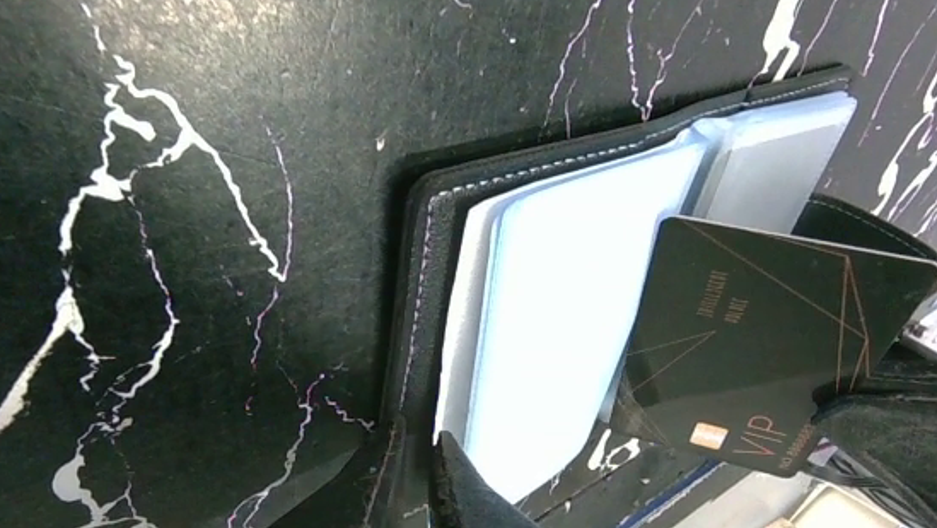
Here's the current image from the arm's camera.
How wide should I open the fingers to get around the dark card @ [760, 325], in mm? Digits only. 55
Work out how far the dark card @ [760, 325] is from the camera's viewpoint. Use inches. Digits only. 6.4
